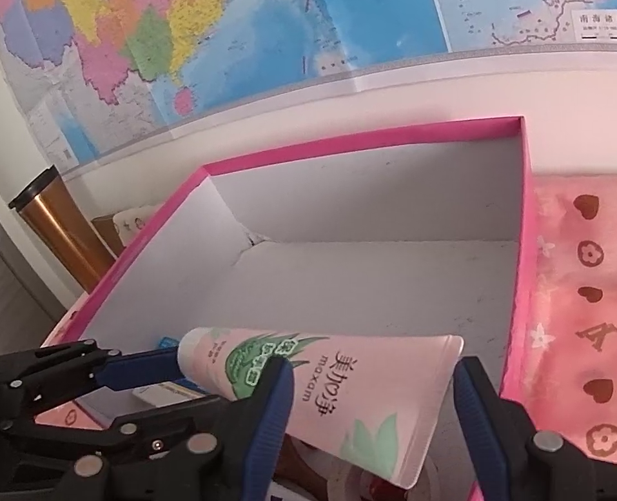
Q1. Locate a copper-coloured flask and estimate the distance from the camera (centimeters).
A1. (64, 222), 47.0 centimeters

Q2. Find any box and give the pixel.
A2. (521, 262)

Q3. Range to the tube at (334, 383)?
A3. Somewhere near 12.5 centimeters.

